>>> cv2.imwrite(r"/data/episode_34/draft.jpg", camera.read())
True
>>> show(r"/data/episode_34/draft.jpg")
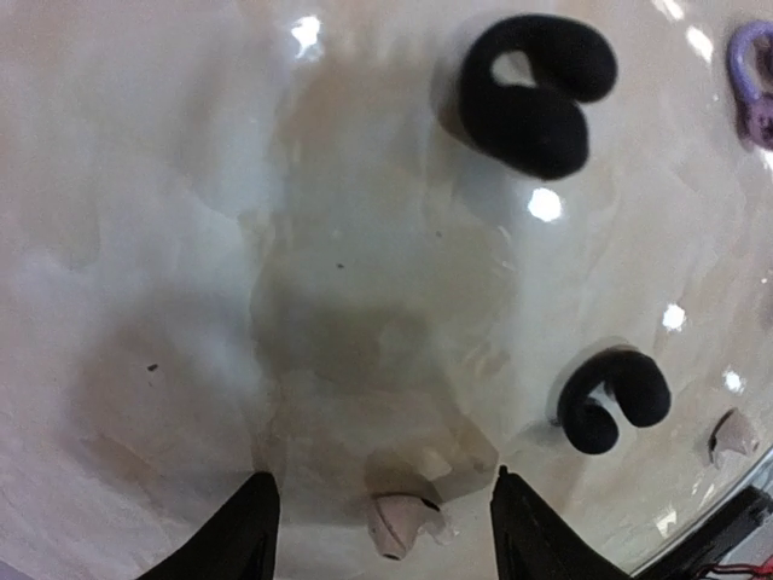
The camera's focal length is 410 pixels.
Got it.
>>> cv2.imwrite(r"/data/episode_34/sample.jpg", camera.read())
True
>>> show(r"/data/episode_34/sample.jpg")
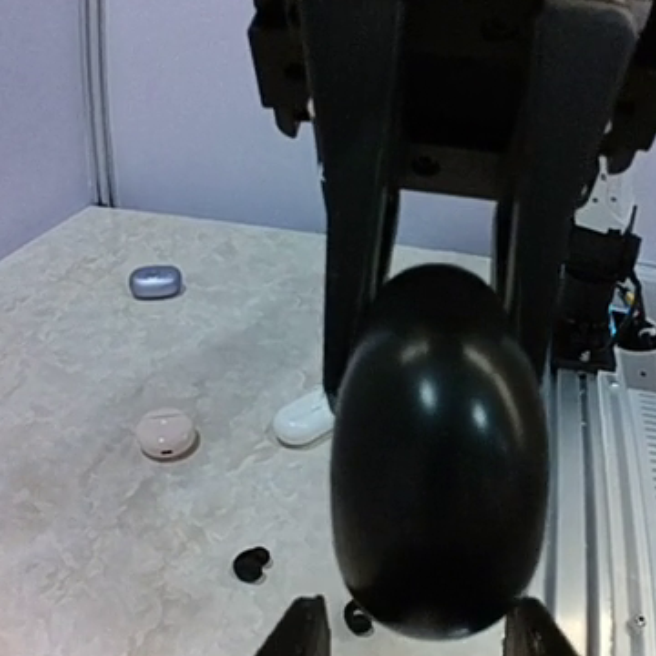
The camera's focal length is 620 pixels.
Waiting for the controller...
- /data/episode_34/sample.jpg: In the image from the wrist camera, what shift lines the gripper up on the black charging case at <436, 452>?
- In the plane perpendicular to the gripper's axis, the tool must move to align with the black charging case at <436, 452> by 0.1 in right and 1.9 in up.
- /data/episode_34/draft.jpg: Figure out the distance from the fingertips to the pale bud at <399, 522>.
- Distance from the fingertips to the pale bud at <399, 522>: 0.3 in.
